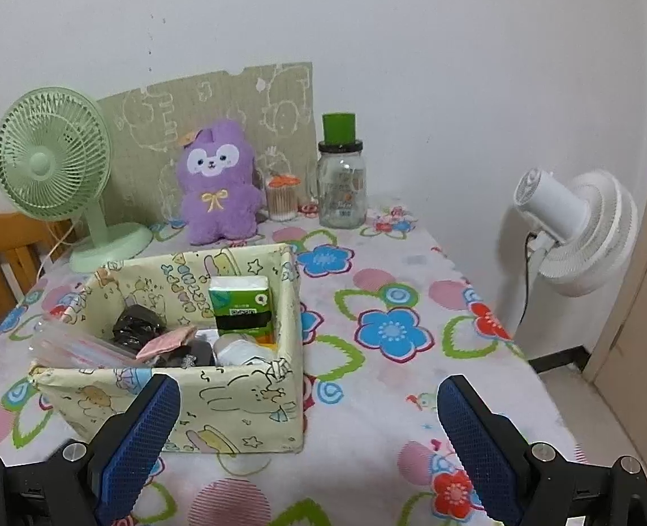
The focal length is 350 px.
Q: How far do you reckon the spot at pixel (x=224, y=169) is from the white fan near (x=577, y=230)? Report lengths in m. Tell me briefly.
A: approx 0.680 meters
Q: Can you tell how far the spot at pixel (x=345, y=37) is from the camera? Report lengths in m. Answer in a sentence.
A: It's roughly 0.552 meters from the lens.
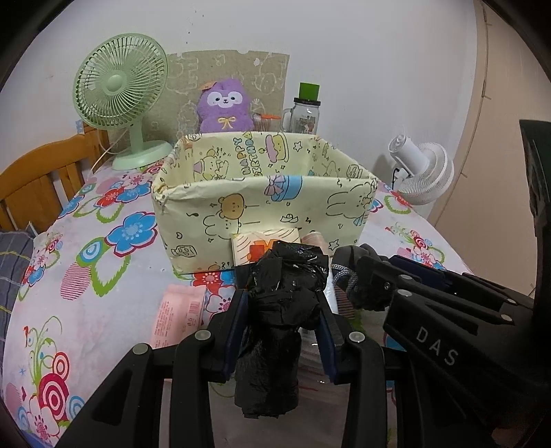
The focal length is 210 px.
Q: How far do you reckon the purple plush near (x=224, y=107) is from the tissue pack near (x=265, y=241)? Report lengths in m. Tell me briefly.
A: approx 0.447 meters
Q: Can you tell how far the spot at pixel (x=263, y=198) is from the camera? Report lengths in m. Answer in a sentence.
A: It's roughly 0.157 meters from the lens.
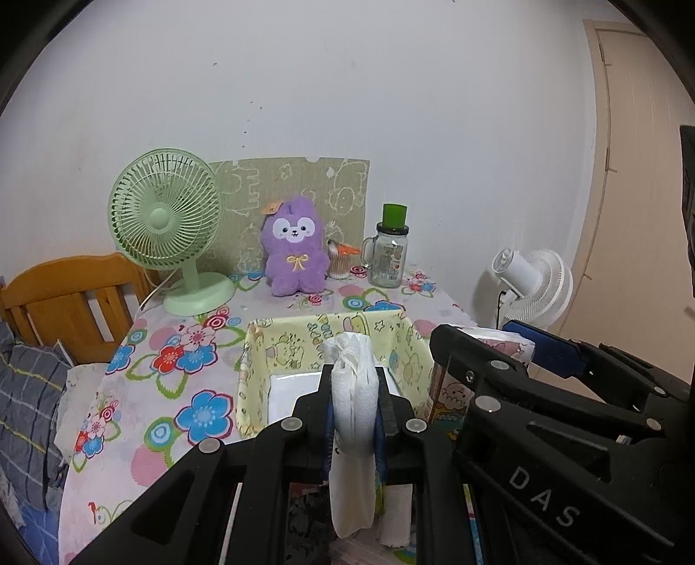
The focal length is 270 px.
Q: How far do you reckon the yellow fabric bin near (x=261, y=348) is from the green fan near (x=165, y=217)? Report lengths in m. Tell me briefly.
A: approx 0.264 meters
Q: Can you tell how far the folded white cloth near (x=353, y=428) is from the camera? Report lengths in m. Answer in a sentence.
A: It's roughly 0.089 meters from the lens.
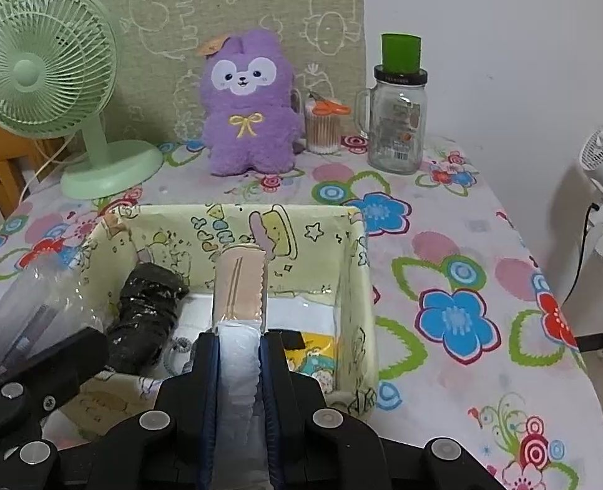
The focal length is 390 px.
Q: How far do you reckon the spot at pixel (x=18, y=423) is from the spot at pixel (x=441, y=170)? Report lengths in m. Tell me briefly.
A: approx 0.560 meters
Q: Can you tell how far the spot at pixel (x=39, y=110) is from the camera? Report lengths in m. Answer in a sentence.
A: It's roughly 0.367 meters from the lens.
